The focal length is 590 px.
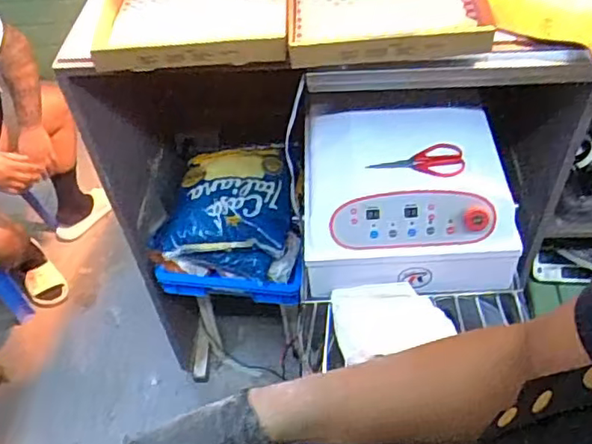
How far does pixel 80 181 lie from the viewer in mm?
2122

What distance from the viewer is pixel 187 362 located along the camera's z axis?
1775 mm

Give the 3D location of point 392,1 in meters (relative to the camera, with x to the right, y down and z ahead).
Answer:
(0.179, -0.411, 1.105)

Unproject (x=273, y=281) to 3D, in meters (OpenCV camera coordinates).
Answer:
(-0.052, 0.140, 1.392)

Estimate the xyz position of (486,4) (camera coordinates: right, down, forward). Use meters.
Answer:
(0.318, -0.364, 0.988)

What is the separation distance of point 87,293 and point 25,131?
598 millimetres

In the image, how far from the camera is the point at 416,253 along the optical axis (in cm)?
101.4

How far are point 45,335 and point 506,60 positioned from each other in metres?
1.63

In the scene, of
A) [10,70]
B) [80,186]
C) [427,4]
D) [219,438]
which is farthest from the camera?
[80,186]

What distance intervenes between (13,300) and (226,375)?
75.8 centimetres

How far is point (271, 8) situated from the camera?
1146 millimetres

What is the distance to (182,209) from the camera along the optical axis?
1.36 m

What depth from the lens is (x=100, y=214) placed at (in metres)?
2.22

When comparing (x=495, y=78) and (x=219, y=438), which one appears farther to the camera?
(x=495, y=78)

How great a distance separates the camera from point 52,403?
176.6 centimetres

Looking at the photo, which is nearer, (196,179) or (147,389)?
(196,179)

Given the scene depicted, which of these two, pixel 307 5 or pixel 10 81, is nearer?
pixel 307 5

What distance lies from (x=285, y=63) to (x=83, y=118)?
0.41m

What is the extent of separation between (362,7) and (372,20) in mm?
44

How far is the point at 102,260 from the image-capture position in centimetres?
214.6

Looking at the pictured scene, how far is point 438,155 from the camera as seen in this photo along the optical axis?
1.01 metres

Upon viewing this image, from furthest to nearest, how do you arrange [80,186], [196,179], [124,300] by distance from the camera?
1. [80,186]
2. [124,300]
3. [196,179]

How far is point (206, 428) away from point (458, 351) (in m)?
0.21
